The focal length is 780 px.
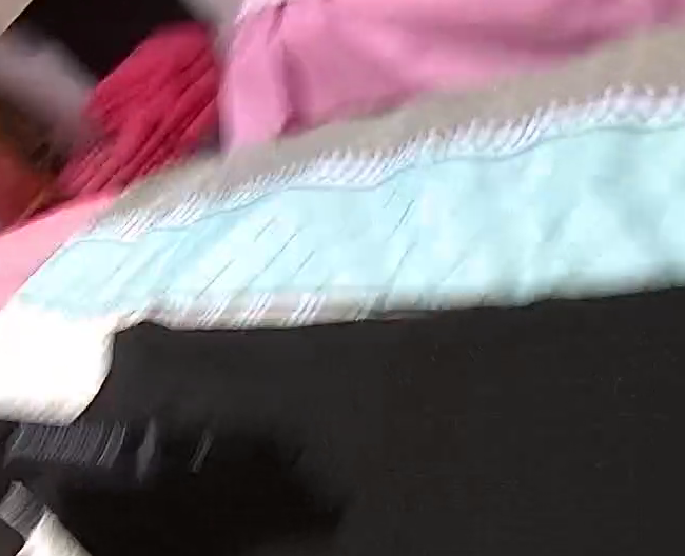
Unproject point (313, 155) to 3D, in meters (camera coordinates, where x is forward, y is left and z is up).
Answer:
(0.445, 0.016, 0.070)

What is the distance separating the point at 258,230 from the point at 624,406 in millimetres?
258

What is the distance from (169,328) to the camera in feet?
1.37

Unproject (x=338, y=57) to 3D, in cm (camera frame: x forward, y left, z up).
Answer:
(98.1, 0.1, 28.2)

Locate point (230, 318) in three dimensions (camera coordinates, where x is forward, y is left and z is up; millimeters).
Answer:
(381, 54, -19)

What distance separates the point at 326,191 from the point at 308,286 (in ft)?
0.22

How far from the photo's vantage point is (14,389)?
1.740 ft

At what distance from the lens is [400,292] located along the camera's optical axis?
0.31 metres

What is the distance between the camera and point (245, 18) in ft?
3.62

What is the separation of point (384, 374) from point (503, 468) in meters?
0.07

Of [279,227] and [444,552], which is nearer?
[444,552]

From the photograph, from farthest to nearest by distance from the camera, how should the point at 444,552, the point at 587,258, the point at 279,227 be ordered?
the point at 279,227, the point at 587,258, the point at 444,552

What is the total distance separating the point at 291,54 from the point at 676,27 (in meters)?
0.79

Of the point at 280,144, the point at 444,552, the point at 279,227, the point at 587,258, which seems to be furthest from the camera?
the point at 280,144

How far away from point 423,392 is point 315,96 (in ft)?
2.82

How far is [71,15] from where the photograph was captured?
2101 millimetres

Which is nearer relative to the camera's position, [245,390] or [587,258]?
[587,258]

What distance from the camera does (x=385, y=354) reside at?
0.921 feet

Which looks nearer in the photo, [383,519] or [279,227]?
[383,519]

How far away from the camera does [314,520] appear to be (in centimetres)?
24.3

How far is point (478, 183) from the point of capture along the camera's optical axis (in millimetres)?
310

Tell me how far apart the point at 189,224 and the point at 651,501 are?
1.194 ft

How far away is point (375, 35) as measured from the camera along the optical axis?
920 millimetres
